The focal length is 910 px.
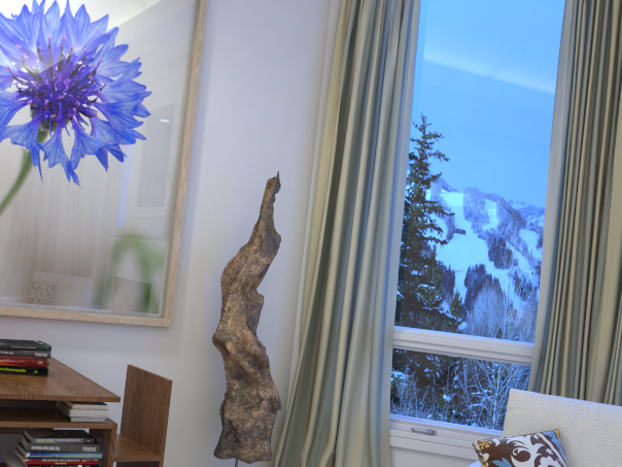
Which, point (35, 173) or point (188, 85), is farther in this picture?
point (188, 85)

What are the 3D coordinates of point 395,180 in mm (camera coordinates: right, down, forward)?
(347, -216, 3779)

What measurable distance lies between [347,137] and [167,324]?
1.06 m

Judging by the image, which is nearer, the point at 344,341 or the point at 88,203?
the point at 88,203

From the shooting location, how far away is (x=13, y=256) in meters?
3.28

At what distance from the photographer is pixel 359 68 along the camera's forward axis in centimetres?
380

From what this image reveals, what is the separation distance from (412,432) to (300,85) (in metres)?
1.51

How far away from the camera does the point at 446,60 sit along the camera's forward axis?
3878mm

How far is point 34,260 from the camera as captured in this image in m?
3.32

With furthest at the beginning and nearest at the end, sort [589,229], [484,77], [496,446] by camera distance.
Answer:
[484,77] > [589,229] > [496,446]

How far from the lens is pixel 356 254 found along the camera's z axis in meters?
3.76

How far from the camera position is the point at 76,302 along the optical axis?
3.40 m

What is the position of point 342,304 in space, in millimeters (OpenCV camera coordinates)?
(129, 296, 3806)

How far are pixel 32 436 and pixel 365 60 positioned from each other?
6.85 ft

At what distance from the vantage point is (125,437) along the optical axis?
3.17 m

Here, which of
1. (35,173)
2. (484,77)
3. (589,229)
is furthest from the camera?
(484,77)

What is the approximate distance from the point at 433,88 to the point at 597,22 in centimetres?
69

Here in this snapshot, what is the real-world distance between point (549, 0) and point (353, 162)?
1.03m

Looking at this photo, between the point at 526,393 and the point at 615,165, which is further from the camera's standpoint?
the point at 615,165

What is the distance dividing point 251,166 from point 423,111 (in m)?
0.77

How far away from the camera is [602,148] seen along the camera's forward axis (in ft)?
11.8

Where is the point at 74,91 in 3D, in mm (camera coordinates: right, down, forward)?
(-886, -533, 3383)

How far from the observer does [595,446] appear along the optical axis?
282 centimetres
